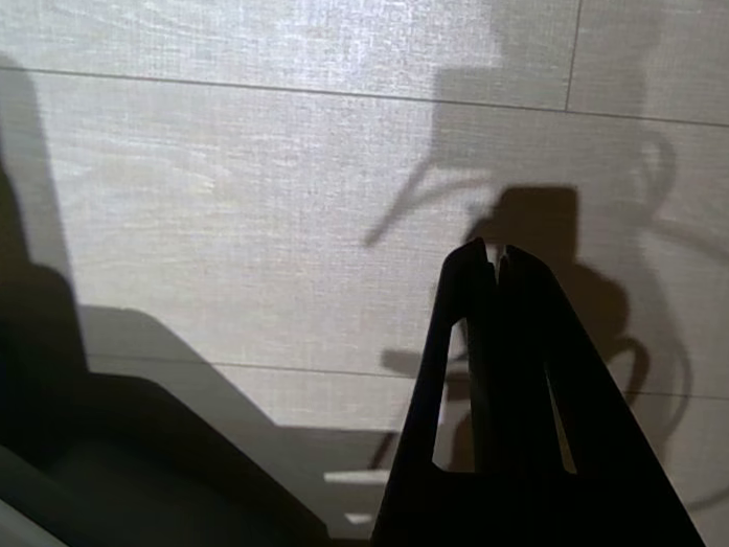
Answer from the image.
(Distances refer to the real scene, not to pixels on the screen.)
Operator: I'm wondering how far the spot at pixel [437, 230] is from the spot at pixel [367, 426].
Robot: Approximately 6.4in.
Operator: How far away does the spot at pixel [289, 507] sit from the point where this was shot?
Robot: The spot at pixel [289, 507] sits about 21.5in away.
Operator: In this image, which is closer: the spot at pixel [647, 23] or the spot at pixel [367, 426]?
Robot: It looks like the spot at pixel [647, 23] is nearer.
